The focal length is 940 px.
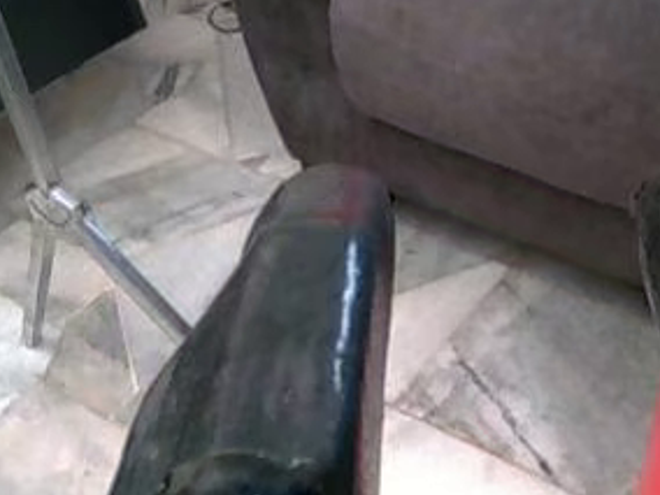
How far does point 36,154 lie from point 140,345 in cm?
39.7

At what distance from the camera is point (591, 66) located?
2.989ft

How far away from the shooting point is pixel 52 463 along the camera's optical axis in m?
1.17

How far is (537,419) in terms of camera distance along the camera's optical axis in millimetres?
1065

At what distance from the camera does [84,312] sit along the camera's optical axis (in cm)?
138.4

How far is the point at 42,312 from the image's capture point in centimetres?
131.9

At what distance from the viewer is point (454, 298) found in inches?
49.03

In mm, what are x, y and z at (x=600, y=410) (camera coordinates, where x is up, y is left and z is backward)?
(-185, -310, -1056)

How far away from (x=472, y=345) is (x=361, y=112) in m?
0.34

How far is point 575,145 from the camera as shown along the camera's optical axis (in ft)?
3.18

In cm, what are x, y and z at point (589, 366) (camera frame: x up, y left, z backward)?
(-14.2, -31.2, -111.1)

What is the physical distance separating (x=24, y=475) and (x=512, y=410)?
592 mm

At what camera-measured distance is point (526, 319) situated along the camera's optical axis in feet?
3.90

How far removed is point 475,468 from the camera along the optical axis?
102.8cm

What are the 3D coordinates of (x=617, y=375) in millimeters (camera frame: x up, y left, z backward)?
(-150, -339, -1091)

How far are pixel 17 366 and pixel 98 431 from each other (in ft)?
0.68

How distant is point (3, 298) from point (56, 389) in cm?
25.0
